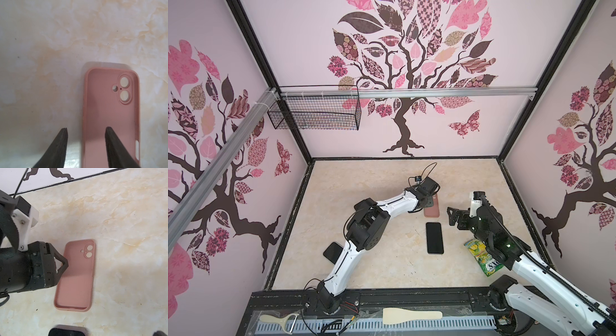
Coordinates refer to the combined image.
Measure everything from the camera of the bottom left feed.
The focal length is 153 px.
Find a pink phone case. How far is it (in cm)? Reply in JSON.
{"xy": [76, 277], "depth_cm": 32.2}
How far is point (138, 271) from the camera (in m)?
0.288
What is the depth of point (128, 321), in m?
0.251
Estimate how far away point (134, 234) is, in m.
0.333
